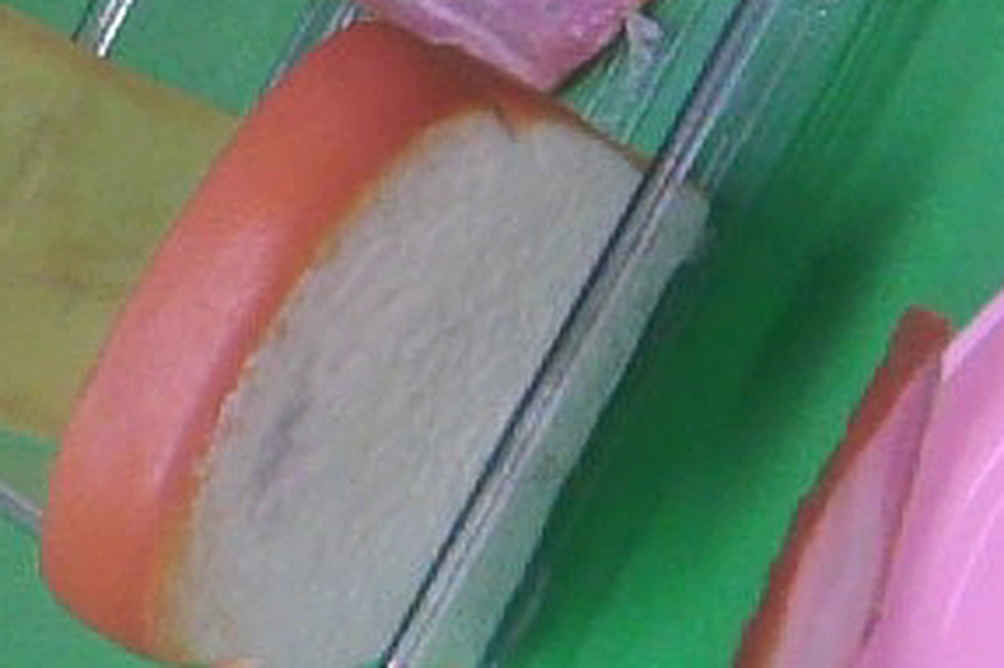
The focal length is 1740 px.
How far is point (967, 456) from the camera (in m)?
0.302
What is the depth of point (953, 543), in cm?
30.5
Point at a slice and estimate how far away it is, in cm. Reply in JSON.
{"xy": [330, 340], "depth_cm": 23.5}
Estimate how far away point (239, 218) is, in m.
0.221
